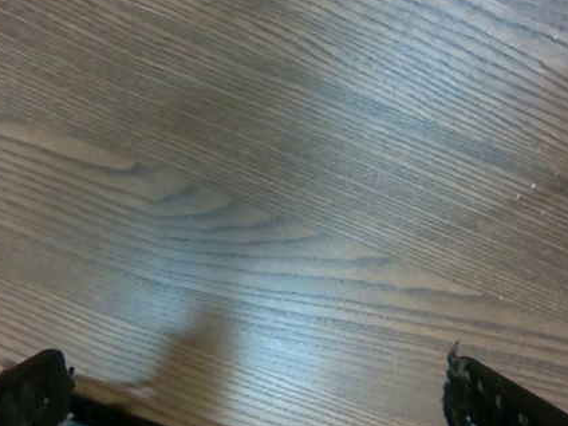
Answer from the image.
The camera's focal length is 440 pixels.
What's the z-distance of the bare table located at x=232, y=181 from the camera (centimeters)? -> About 29 cm from the camera.
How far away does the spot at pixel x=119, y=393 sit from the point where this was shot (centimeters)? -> About 34 cm from the camera.
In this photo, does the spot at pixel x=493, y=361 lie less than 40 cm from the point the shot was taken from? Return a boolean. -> true
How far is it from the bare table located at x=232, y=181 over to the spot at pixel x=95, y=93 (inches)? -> About 4 in, straight-line.
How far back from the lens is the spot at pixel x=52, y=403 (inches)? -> Approximately 3 in.
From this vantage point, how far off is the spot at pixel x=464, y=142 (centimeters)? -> Somewhere near 28 cm.
